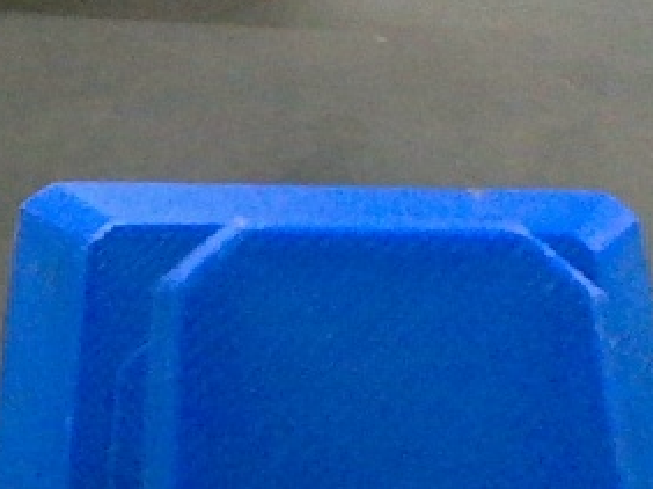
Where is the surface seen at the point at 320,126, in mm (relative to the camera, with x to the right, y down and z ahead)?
(-7, -105, 841)

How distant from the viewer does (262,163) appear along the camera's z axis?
2.509 feet

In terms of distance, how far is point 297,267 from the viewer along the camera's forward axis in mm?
65

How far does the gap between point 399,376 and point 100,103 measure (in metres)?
0.818

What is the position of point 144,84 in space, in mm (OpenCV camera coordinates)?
(-176, -154, 889)

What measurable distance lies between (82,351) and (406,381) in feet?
0.074

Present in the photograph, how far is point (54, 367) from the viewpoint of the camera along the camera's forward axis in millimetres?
64

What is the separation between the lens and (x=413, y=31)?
1.090m

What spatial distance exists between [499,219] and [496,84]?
0.921 meters

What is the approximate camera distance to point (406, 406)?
6.6 centimetres

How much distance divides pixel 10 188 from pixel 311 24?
0.497m

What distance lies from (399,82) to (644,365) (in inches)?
35.26

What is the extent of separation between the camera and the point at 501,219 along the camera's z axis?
7.0 cm

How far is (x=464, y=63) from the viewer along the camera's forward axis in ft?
3.316

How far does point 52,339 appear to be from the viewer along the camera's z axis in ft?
0.211

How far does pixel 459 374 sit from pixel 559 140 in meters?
0.825

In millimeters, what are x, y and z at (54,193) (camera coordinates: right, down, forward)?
(-23, -4, 76)

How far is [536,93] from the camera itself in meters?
0.954
